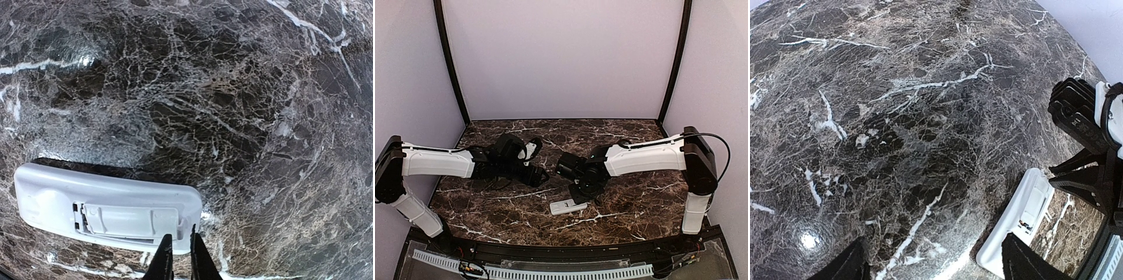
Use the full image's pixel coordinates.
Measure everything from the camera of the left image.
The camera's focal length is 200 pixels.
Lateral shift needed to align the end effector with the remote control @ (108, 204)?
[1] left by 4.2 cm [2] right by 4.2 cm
1
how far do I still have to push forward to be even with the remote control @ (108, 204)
1.8 cm.
